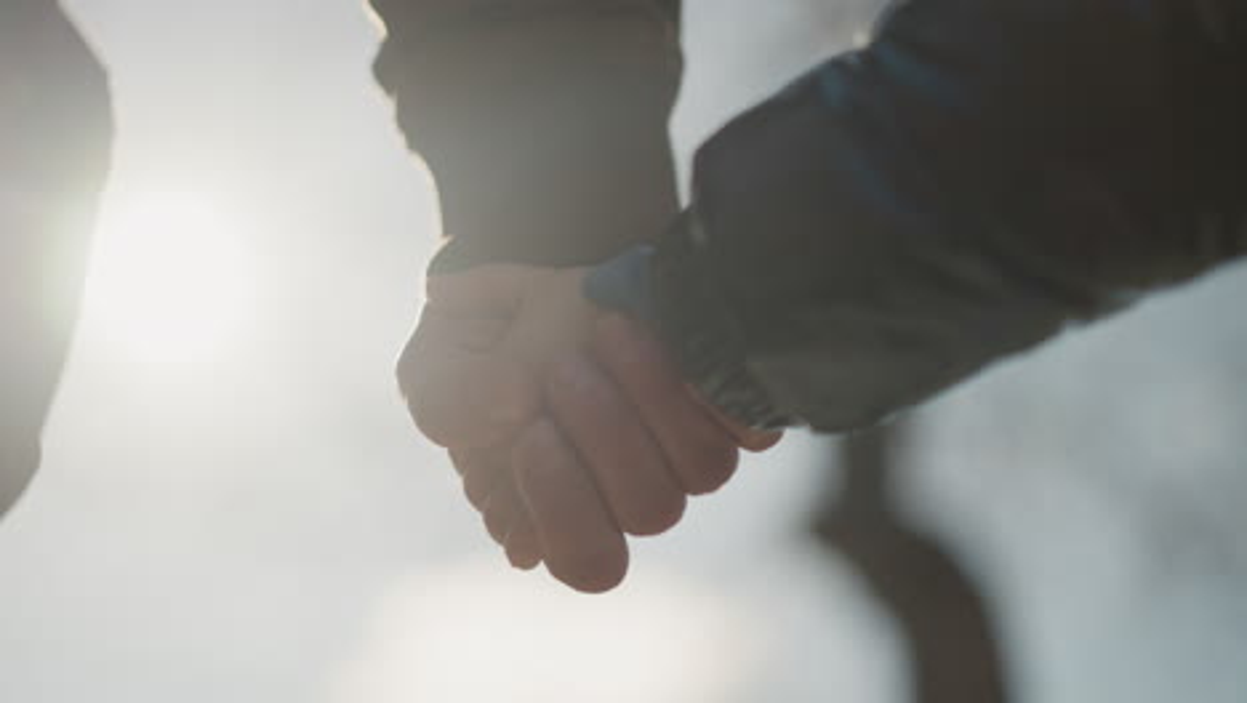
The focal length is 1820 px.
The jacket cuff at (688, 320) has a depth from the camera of 52 centimetres.
